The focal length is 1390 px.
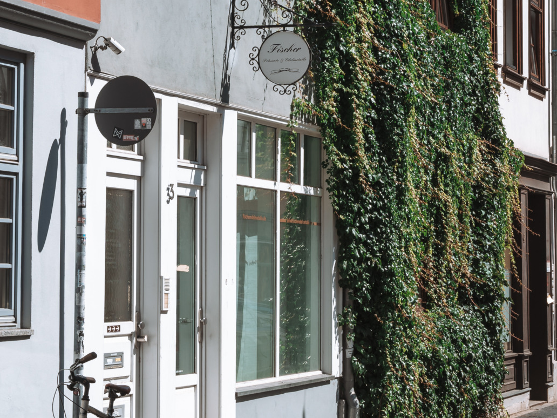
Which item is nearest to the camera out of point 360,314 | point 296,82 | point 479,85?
point 296,82

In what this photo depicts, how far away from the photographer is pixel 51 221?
343 inches

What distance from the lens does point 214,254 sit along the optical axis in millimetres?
10932

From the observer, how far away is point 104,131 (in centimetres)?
866

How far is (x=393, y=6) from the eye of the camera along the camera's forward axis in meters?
13.7

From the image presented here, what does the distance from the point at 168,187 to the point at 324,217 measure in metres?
3.09

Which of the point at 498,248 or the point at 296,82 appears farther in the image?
the point at 498,248

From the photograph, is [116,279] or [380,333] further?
[380,333]

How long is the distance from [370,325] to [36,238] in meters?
5.54

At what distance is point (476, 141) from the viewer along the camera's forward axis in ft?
54.2

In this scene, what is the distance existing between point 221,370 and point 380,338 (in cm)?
302

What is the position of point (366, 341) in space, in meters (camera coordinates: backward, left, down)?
(-13.46, -0.85, 1.27)

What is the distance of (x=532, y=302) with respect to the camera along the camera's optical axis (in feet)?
67.7

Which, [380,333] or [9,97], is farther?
[380,333]

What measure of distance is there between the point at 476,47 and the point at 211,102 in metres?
6.85

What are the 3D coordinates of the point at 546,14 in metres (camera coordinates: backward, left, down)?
(-21.29, -4.16, -3.02)

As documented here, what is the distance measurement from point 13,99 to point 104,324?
183 centimetres

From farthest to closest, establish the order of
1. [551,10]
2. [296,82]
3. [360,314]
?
[551,10] > [360,314] > [296,82]

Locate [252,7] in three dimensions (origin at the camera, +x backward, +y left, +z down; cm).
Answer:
(-1151, 22, -167)

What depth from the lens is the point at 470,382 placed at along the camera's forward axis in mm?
16072

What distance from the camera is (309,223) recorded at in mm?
12809

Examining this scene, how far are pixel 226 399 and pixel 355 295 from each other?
2615mm

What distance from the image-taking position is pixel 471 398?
53.1 feet
